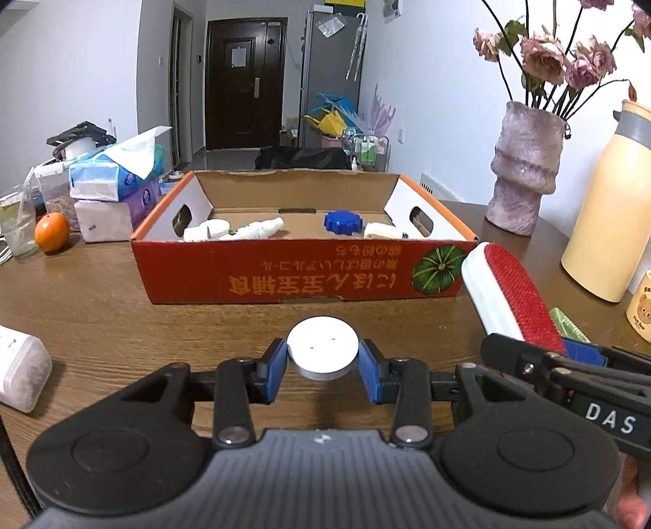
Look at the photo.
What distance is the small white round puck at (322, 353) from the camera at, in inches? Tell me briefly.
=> The small white round puck at (322, 353) lies at roughly 5.8 inches from the camera.
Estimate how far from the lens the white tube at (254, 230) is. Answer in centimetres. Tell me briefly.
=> Relative to the camera, the white tube at (254, 230) sits at a depth of 34.7 centimetres.
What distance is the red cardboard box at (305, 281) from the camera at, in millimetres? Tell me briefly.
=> The z-distance from the camera to the red cardboard box at (305, 281) is 270 millimetres.
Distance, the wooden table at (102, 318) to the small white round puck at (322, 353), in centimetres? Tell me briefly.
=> The wooden table at (102, 318) and the small white round puck at (322, 353) are 23.6 centimetres apart.
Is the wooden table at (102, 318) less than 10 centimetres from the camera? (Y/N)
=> N
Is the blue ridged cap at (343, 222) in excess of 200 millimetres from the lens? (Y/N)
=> Y
